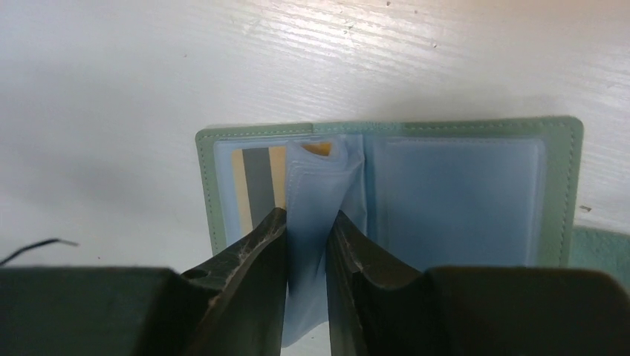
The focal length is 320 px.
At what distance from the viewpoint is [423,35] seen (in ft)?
0.432

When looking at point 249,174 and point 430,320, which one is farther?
point 249,174

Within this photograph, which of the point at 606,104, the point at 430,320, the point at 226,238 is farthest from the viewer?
the point at 226,238

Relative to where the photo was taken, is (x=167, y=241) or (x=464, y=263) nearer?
(x=464, y=263)

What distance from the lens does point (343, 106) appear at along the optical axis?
14.5cm

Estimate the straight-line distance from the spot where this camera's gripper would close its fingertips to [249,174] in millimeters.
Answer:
38

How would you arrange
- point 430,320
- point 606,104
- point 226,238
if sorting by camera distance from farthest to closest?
point 226,238, point 606,104, point 430,320

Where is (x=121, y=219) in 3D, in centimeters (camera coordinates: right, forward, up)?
(-11.3, 18.9, -2.5)

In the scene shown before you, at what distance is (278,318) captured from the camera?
0.342 ft

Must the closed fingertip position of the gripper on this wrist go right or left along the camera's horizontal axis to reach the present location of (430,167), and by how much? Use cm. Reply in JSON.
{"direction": "right", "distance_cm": 5.5}

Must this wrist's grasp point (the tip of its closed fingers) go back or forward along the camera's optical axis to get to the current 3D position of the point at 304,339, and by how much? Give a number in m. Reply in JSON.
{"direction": "forward", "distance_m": 0.032}

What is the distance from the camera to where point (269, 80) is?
5.90 inches

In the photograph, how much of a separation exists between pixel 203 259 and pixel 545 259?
0.561ft

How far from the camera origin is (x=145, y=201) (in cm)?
18.2

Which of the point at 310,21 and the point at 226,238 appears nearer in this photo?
the point at 310,21

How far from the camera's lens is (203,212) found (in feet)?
0.575

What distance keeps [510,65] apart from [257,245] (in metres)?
0.120

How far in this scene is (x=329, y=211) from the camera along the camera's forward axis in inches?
5.16

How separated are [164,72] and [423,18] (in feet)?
0.408

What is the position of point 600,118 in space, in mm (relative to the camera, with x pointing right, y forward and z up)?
(114, 125, 23)

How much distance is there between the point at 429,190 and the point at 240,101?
9.8cm

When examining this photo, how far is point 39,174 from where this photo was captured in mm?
194

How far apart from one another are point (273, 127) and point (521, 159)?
0.110 meters

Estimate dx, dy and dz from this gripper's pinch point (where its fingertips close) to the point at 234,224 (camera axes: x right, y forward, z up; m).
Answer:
(-0.040, 0.023, -0.007)

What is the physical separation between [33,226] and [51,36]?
0.121 metres

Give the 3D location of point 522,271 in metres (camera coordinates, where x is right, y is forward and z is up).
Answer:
(0.023, 0.034, -0.010)

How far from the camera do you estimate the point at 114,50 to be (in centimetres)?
16.3
